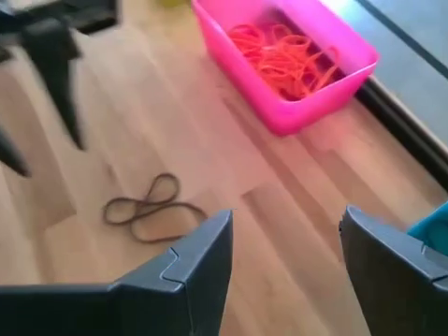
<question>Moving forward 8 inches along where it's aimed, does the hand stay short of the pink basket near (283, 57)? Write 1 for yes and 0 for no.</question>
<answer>1</answer>
